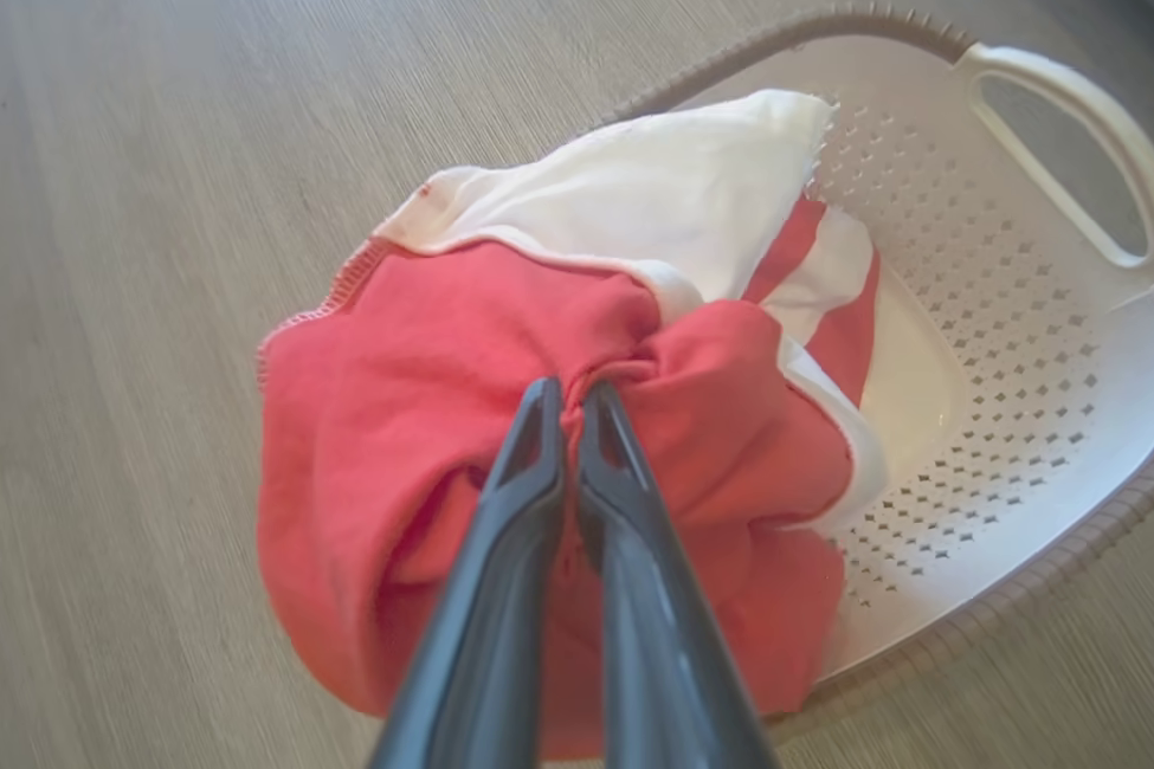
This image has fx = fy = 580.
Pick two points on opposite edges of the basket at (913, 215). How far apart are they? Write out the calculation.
True span ~ 24.5 cm
Opposite edges: (843, 10), (1044, 592)
Span in pixels = sqrt((1044 - 843)**2 + (592 - 10)**2) = 616 px
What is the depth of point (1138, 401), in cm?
21.2
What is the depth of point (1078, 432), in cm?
23.8
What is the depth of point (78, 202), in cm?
52.9
